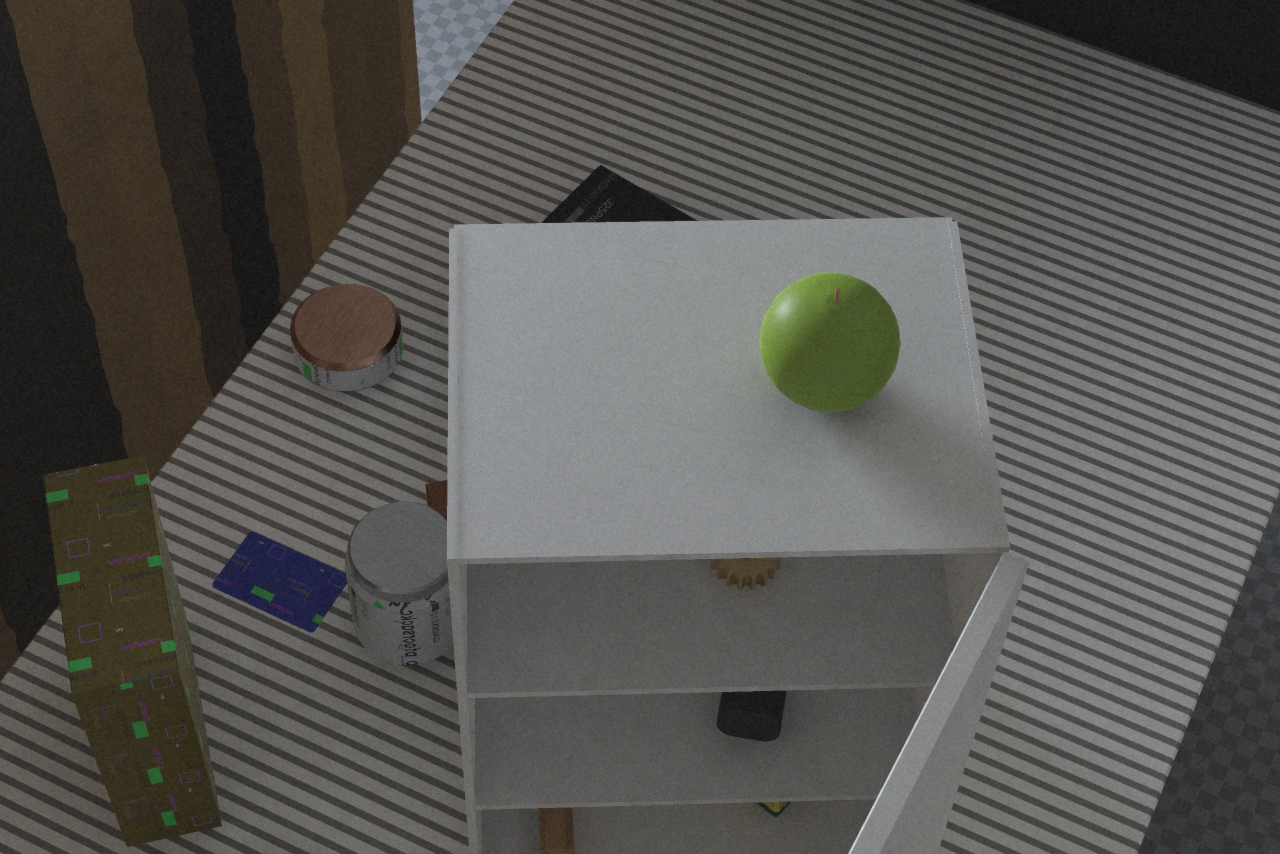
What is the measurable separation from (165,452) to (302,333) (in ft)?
1.888

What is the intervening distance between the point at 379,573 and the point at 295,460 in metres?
0.204

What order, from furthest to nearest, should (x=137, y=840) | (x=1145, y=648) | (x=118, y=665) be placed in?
(x=1145, y=648) > (x=137, y=840) > (x=118, y=665)

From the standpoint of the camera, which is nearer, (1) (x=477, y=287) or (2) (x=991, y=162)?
(1) (x=477, y=287)

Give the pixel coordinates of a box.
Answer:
(130, 650)

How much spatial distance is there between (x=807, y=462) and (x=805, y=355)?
2.47 inches

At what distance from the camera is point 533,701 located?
1428 mm

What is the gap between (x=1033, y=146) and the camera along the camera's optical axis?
1.916 m

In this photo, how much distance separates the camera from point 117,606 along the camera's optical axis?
138.4 cm

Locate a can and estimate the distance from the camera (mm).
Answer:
(346, 337), 1733 mm

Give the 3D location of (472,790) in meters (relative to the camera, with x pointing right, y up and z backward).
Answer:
(-0.101, -0.219, -1.367)

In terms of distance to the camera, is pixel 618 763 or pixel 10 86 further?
pixel 10 86

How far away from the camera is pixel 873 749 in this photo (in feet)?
4.644

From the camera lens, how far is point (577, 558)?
1160 millimetres

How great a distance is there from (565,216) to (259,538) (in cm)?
33.8

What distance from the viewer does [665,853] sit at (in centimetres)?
152.4

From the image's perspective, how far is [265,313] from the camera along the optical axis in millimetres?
2353

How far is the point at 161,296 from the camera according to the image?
6.959 feet

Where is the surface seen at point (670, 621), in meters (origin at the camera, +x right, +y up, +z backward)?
(0.018, -0.112, -1.301)
